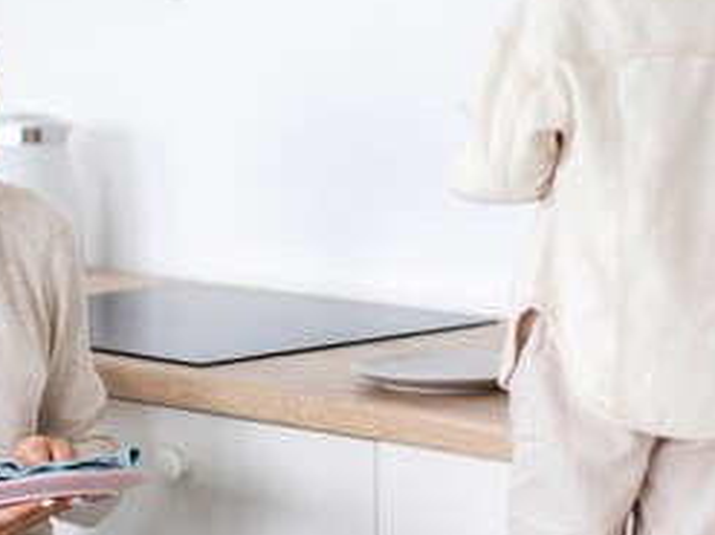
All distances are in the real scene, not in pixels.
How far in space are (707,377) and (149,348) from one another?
843mm

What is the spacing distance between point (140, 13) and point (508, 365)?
1359 mm

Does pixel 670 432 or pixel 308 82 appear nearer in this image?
pixel 670 432

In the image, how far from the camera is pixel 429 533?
7.26 feet

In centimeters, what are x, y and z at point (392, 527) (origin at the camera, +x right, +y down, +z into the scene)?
(3, 26, 224)

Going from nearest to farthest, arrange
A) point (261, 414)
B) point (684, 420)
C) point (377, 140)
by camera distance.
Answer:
point (684, 420) → point (261, 414) → point (377, 140)

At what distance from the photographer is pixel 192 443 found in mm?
2415

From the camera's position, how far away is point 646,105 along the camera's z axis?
6.15ft

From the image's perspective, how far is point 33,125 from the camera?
310 centimetres

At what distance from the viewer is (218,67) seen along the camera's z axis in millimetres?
3111

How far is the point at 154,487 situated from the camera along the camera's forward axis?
2.47 metres

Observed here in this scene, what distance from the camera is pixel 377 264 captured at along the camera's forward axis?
9.68 ft

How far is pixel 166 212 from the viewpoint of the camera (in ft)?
10.5

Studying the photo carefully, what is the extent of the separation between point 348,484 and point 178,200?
3.27 ft

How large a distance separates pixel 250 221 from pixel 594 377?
127 cm

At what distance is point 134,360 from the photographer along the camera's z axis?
2.48 metres

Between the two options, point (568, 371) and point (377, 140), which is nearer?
point (568, 371)

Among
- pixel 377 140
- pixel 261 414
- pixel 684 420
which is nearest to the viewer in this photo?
pixel 684 420

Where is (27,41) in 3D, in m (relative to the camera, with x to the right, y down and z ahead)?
(-0.49, -0.33, 3.37)

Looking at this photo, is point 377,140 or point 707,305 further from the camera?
point 377,140

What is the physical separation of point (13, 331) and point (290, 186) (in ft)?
2.87

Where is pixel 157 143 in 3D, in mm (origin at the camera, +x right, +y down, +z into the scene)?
(-281, -175, 3203)

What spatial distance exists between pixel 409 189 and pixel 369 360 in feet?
1.79
